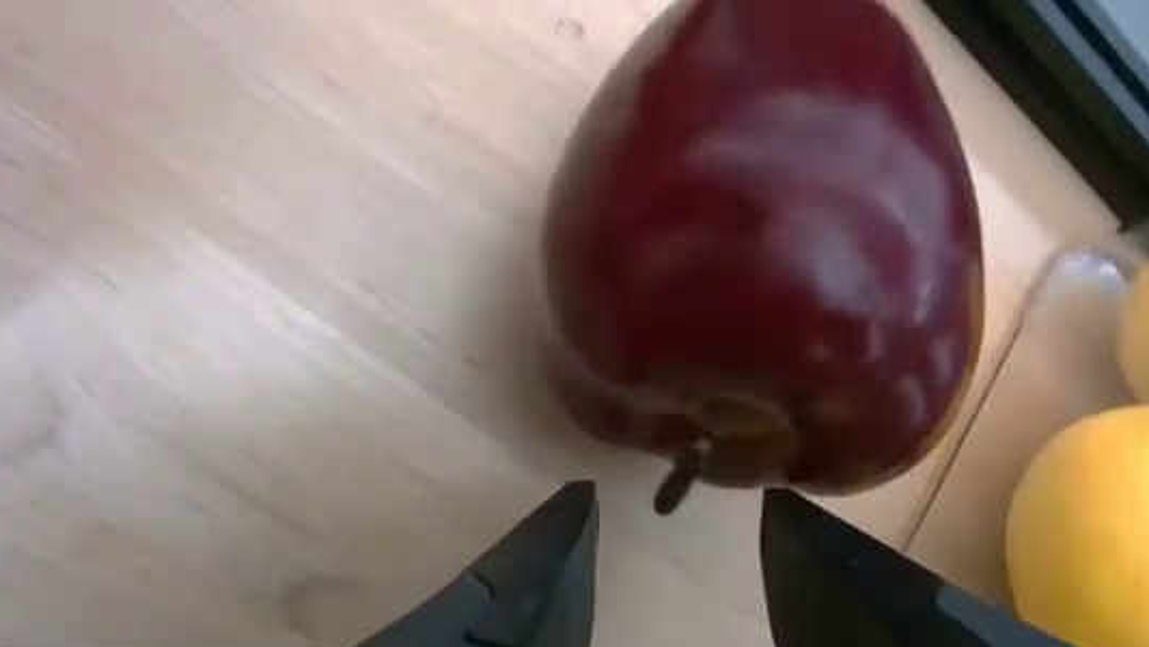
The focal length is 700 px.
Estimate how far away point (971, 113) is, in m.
0.186
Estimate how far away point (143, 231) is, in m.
0.117
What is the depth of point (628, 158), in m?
0.091
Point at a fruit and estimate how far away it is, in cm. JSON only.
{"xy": [762, 225], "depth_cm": 8.5}
